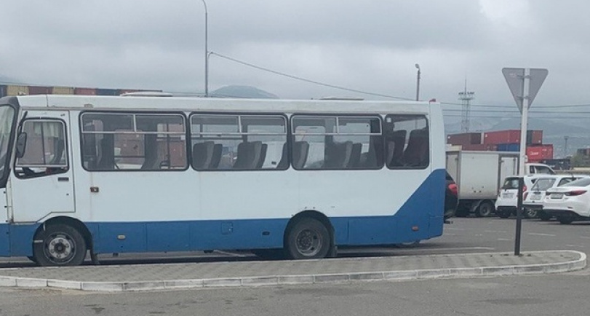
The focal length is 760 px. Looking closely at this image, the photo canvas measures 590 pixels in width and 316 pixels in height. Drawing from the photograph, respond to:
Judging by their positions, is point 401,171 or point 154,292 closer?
point 154,292

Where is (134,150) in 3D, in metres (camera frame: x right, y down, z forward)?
(-2.80, -0.13, 13.35)

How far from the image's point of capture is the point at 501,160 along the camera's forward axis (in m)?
34.3

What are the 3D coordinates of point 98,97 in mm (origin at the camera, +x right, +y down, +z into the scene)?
(-3388, -1035, 13171)

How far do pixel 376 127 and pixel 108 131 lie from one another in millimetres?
5044

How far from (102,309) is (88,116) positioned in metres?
4.52

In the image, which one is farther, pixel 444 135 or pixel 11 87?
pixel 11 87

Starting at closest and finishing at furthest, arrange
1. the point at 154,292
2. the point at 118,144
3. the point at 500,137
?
the point at 154,292
the point at 118,144
the point at 500,137

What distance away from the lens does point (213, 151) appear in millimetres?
13765

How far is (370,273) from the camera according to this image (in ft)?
39.9

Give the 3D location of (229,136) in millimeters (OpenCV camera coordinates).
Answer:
(-1179, -386, 13750)

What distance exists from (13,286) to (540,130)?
6631 centimetres

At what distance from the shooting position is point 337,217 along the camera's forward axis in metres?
14.4

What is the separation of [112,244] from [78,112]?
7.61ft

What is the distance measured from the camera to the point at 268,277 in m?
11.6

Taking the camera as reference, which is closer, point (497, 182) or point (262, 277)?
point (262, 277)

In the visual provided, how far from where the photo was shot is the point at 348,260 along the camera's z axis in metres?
13.9

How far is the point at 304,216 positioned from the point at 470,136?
5835 cm

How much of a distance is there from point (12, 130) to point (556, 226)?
1923 cm

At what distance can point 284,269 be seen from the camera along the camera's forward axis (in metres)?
12.6

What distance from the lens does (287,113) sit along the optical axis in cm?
1416

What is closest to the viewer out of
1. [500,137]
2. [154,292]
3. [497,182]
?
[154,292]

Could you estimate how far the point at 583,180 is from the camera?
26.7 m
